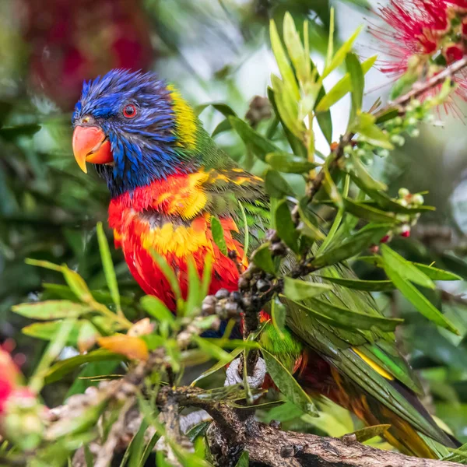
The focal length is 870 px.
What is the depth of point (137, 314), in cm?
46.8
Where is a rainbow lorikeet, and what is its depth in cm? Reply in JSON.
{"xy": [179, 229], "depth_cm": 41.0}
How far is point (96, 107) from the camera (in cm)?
45.6
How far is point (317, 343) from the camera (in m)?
0.42
